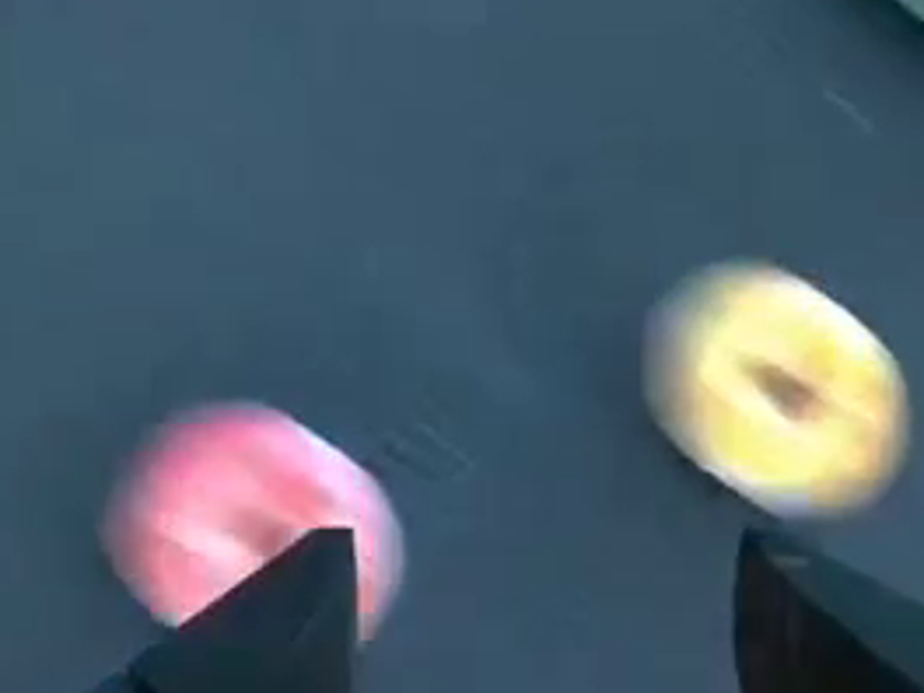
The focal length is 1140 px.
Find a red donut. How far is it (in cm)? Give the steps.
Position in the image: (229, 512)
Edges: (114, 507), (397, 527)
Size in the image = sqrt((397 - 114)**2 + (527 - 507)**2) = 284 px
Actual size ~ 6.1 cm
Distance from the camera = focal length * actual size / size in the image = 1140 * 6.1 / 284 = 24.5 cm
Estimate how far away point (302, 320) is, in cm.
25.8
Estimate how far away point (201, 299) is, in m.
0.257
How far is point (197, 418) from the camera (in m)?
0.251
